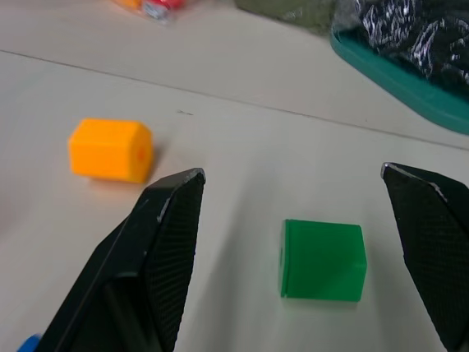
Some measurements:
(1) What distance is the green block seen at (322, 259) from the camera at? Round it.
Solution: 12 centimeters.
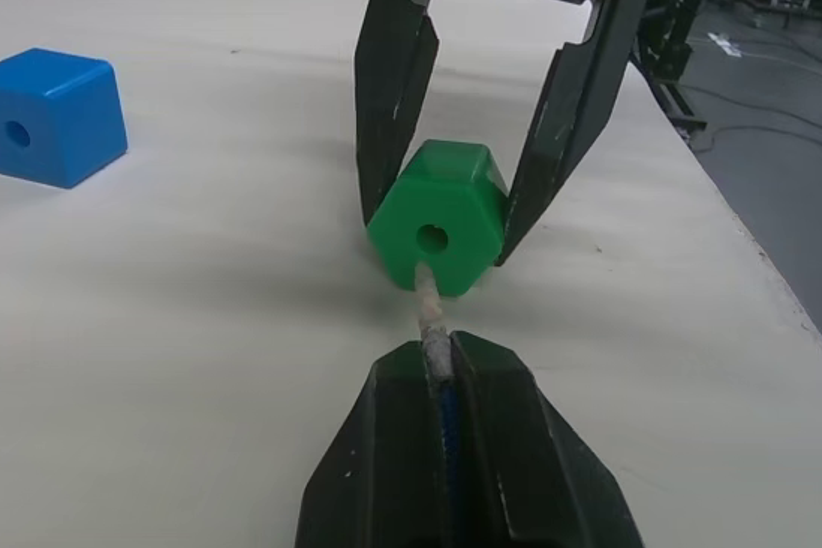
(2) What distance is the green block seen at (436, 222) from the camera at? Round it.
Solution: 13 centimeters.
